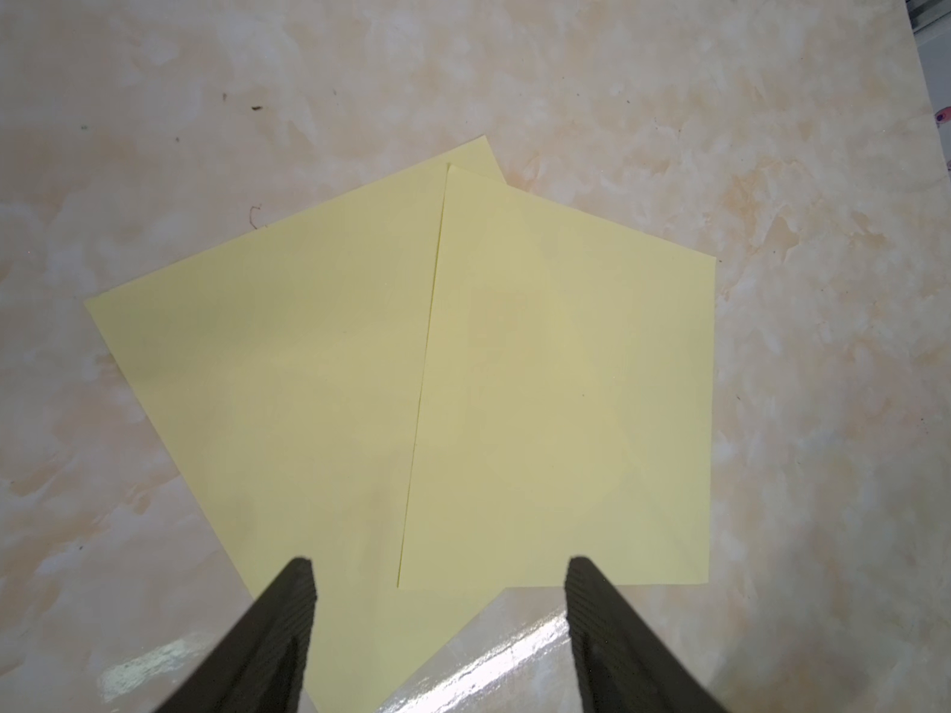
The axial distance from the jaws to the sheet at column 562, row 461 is 4.3 in.
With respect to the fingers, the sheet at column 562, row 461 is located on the right.
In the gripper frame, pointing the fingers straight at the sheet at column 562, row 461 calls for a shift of 2.6 in to the right and 2.4 in down.
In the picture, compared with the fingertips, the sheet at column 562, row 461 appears higher.
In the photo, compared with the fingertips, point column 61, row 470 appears higher.
